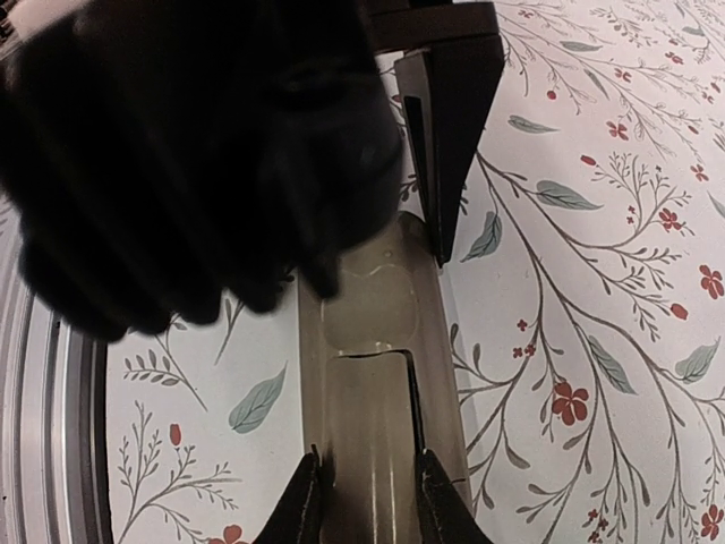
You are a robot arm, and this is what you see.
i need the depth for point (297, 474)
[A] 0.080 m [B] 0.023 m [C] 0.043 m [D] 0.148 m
[A]

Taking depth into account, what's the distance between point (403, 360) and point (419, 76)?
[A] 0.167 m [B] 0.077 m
[B]

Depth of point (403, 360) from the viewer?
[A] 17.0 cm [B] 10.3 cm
[B]

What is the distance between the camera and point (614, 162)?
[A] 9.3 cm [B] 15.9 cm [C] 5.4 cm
[B]

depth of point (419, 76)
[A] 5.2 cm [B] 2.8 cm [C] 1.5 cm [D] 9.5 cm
[D]

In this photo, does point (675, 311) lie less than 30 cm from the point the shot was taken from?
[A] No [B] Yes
[B]

